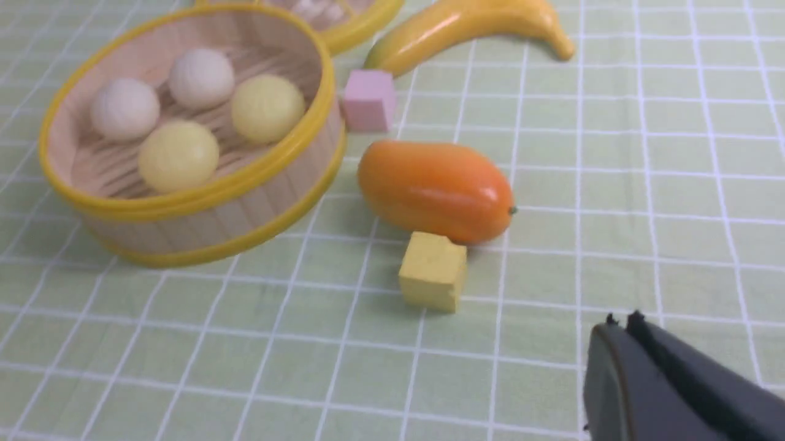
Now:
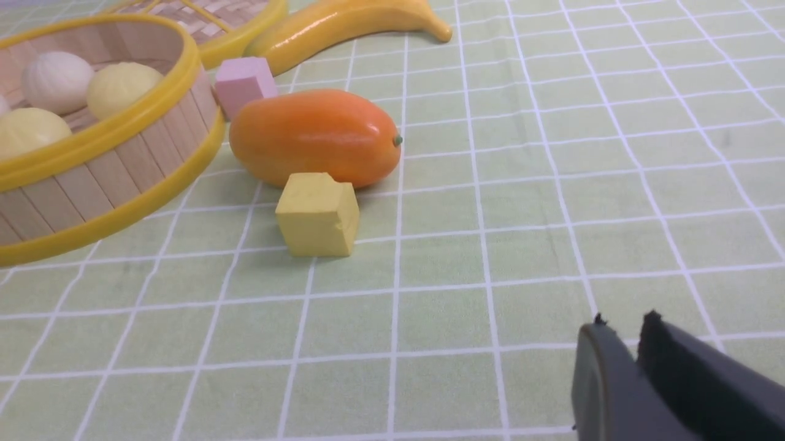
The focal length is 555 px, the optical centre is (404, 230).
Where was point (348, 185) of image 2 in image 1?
[463, 249]
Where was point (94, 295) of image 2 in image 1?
[238, 311]
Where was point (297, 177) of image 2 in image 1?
[419, 236]
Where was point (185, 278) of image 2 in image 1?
[313, 309]
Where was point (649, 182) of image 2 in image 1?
[748, 282]
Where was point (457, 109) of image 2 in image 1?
[567, 156]
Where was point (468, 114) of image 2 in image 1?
[578, 163]
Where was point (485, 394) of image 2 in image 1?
out of view
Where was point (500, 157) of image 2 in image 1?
[605, 225]
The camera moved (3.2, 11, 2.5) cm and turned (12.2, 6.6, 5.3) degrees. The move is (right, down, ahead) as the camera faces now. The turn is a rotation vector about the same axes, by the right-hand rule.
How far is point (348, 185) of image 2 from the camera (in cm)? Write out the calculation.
Same point in image 1: (463, 249)
Lens distortion: small
Corrected for the turn = (463, 249) rotated by (-12.2, -6.6, -5.3) degrees = (407, 367)
Shift in y = 367 - 185 = 182 px
Pixels from centre = 367 - 230 = 137 px
Depth = (focal length * move down - pixels from centre * move ahead) / shift = (555 * 11 - 137 * 2.5) / 182 = (6105 - 342.5) / 182 = 5762.5 / 182 = 31.7 cm
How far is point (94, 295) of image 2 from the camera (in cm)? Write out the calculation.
Same point in image 1: (238, 311)
Lens distortion: small
Corrected for the turn = (238, 311) rotated by (-12.2, -6.6, -5.3) degrees = (168, 464)
Shift in y = 464 - 295 = 169 px
Pixels from centre = 464 - 230 = 234 px
Depth = (focal length * move down - pixels from centre * move ahead) / shift = (555 * 11 - 234 * 2.5) / 169 = (6105 - 585) / 169 = 5520 / 169 = 32.7 cm
